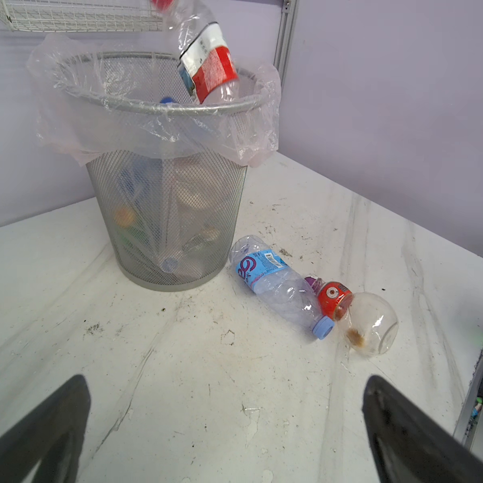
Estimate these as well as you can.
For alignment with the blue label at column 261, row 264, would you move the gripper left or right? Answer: right
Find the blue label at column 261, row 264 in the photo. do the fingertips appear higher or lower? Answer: lower
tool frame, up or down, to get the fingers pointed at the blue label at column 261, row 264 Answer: down
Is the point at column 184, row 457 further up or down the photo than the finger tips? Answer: down
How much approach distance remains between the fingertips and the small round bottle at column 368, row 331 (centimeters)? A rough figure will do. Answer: 24 cm
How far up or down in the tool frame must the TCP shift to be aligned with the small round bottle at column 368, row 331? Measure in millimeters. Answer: 211 mm down
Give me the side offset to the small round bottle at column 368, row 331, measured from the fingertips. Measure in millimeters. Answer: 214 mm right
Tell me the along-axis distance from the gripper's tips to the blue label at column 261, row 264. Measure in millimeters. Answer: 312 mm
